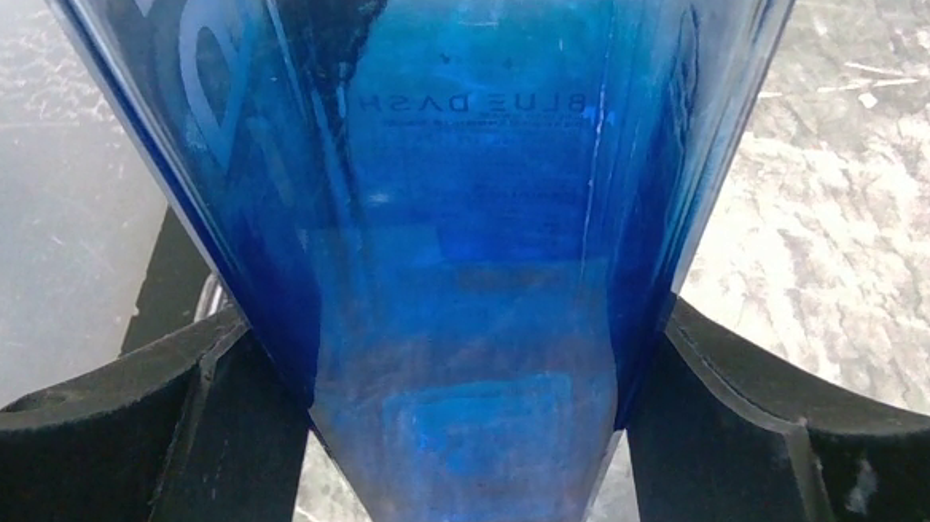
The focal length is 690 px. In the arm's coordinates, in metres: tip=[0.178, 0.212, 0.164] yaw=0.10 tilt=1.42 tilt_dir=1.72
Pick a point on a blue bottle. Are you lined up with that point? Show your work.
Blue bottle: at (425, 16)
Going straight down, the gripper lands at: (590, 434)
Error right in the picture ≈ 0.025 m, ignoring height (the point only appears left of the landing spot because of the viewpoint)
Error up in the picture ≈ -0.017 m, ignoring height (the point only appears above the landing spot because of the viewpoint)
Picture right, in the arm's axes = (cos(yaw), sin(yaw)) = (cos(0.10), sin(0.10)) = (0.995, 0.100)
Picture up, in the arm's axes = (-sin(yaw), cos(yaw)) = (-0.100, 0.995)
Move = error right · picture right + error up · picture up = 0.025 · (0.995, 0.100) + (-0.017) · (-0.100, 0.995) = (0.027, -0.014) m
New position = tip + move = (0.178, 0.212) + (0.027, -0.014) = (0.205, 0.198) m
Length of the move = √(0.027² + (-0.014)²) = 0.030 m
Lined up (within 0.02 m)? 0.030 ≥ 0.02, so no
